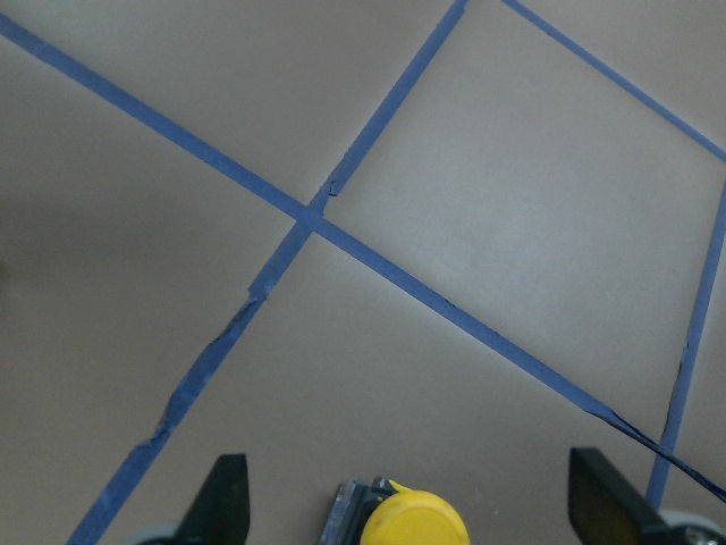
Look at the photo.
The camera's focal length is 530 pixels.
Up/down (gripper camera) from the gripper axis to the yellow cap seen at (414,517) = Down
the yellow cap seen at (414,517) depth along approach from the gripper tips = 1.7in
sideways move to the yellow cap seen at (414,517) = Right 0.3in
